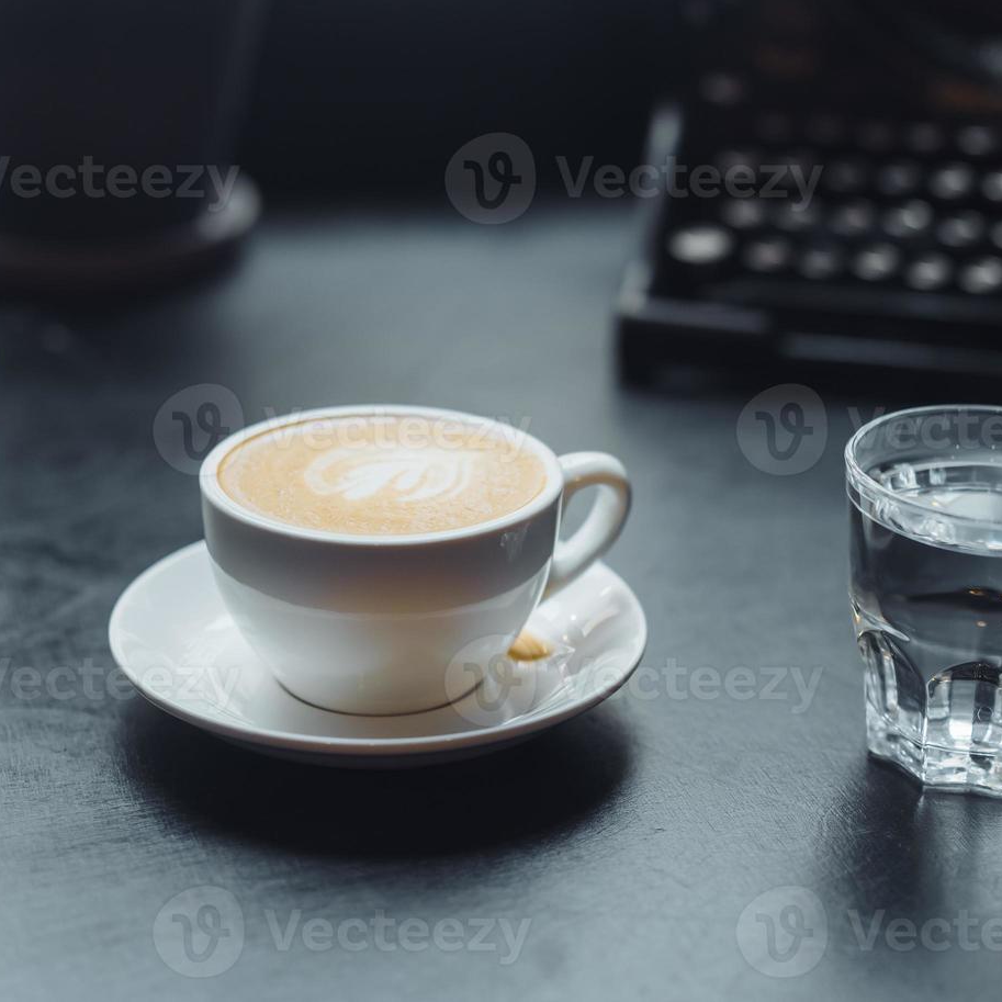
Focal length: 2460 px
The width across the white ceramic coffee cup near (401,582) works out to 103 mm.
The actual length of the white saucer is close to 137 mm.
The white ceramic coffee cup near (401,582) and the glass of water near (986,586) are 149 mm apart.
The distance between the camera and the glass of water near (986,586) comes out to 627 mm.
